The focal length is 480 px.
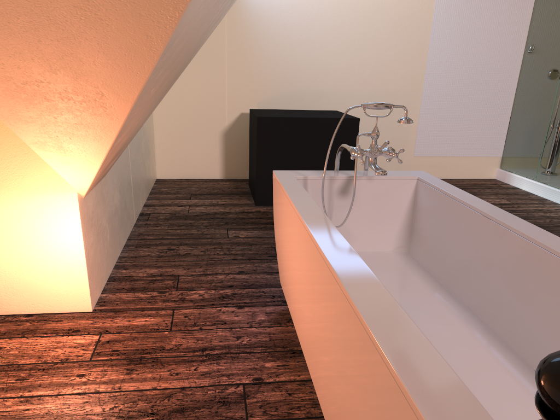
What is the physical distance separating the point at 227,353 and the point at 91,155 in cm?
97

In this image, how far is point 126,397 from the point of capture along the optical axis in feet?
5.82

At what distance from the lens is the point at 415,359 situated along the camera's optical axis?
0.87m

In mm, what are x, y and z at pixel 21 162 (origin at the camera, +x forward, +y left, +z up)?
(2047, 1094, 284)

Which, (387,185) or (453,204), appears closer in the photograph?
(453,204)

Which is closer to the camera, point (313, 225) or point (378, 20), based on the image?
point (313, 225)

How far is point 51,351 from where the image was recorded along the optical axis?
203 cm

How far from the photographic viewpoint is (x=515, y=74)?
5.28m

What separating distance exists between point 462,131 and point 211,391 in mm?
4605

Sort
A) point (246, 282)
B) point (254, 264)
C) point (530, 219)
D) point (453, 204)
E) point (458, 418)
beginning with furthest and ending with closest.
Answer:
point (530, 219)
point (254, 264)
point (246, 282)
point (453, 204)
point (458, 418)

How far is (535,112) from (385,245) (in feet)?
11.7

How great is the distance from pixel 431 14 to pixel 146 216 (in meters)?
3.54

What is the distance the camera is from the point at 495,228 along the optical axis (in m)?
1.75

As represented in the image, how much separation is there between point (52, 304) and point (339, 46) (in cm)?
385

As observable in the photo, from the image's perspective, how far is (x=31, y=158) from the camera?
205 centimetres

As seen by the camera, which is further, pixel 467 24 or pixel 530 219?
pixel 467 24

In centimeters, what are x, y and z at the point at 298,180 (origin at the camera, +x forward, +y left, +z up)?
(234, -9, 24)

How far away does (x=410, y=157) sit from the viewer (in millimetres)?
5452

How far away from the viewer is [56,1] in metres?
0.88

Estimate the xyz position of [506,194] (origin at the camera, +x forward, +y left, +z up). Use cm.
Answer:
(494, -231, 36)

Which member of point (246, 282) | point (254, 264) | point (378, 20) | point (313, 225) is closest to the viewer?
point (313, 225)

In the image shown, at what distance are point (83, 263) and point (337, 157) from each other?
1339mm

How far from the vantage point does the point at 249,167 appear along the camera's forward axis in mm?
4903
